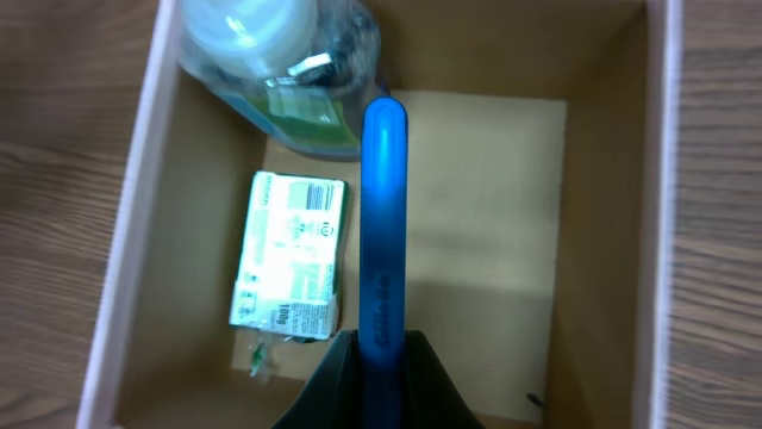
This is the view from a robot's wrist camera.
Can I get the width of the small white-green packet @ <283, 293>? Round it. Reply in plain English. The small white-green packet @ <283, 293> is approximately 5 centimetres in width.
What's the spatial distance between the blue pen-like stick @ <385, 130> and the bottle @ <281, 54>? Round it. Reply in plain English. From the blue pen-like stick @ <385, 130> to the bottle @ <281, 54> it is 7 centimetres.
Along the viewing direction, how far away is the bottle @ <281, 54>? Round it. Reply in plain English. Along the camera's viewing axis, the bottle @ <281, 54> is 13 centimetres out.
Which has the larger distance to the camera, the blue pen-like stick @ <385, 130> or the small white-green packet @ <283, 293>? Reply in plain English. For the blue pen-like stick @ <385, 130> versus the small white-green packet @ <283, 293>, the deeper object is the small white-green packet.
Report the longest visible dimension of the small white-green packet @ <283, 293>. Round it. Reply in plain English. Tip to tip, the small white-green packet @ <283, 293> measures about 8 centimetres.
